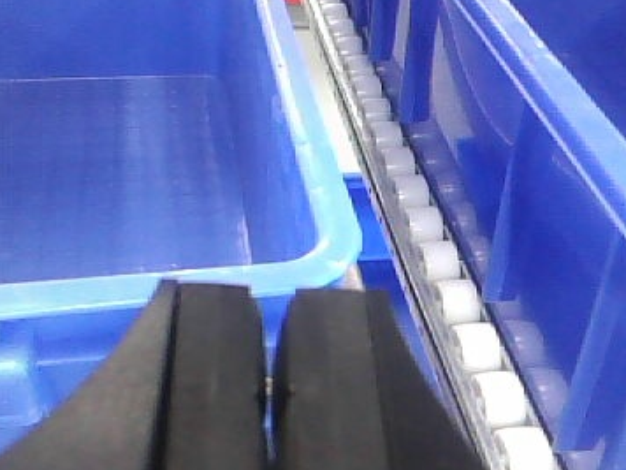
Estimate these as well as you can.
Relative to the camera, the spot at (x=354, y=254) sits at a depth of 0.29 m.
From the viewpoint of this photo, the spot at (x=611, y=233) is 0.35 m away.
The estimated depth of the spot at (x=123, y=266) from the camera is 0.50 m.
The straight-line distance between the spot at (x=354, y=254) and the spot at (x=611, y=233) is 0.12 m.
The 3D distance between the spot at (x=568, y=143) and the spot at (x=396, y=268) comes to 0.23 m.
From where the picture was taken, the spot at (x=568, y=143) is about 0.36 m away.
Measured from the camera, the spot at (x=222, y=205) is 0.55 m away.
